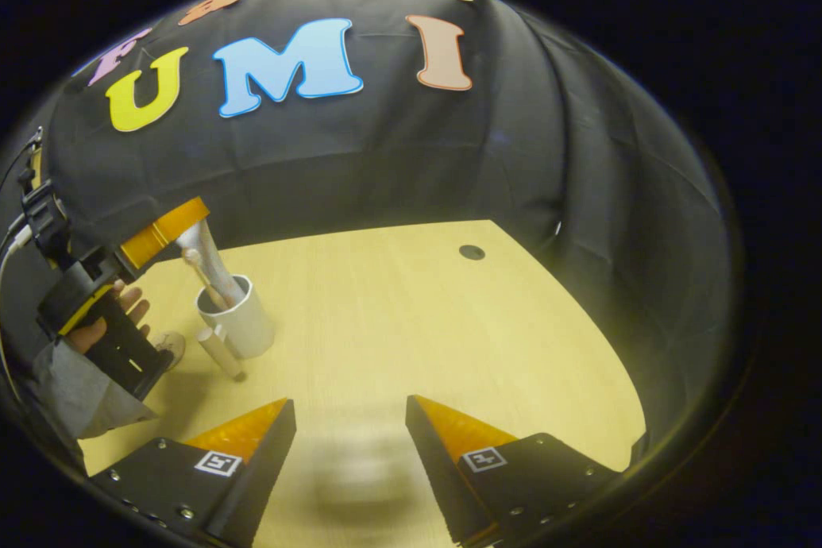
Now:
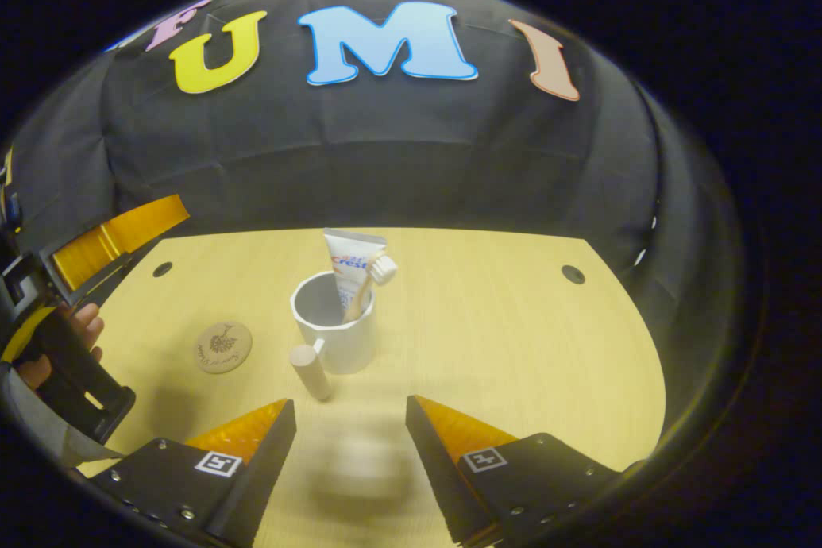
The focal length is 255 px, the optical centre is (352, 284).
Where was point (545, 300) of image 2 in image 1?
[437, 279]
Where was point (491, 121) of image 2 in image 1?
[380, 127]
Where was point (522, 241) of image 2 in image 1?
[420, 231]
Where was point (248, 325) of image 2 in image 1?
[182, 331]
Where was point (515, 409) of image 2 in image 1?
[407, 374]
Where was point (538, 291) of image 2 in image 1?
[430, 271]
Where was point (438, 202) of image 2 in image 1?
[340, 208]
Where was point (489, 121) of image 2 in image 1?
[378, 128]
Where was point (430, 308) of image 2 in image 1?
[325, 299]
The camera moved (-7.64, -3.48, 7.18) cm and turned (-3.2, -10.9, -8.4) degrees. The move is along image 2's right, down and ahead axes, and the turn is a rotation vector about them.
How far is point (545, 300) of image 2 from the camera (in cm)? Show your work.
Same point in image 1: (437, 279)
Lens distortion: too large to triangulate
Depth by eye ≈ 31.7 cm
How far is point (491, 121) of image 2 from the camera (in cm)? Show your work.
Same point in image 1: (380, 127)
Lens distortion: too large to triangulate
Depth by eye ≈ 37.3 cm
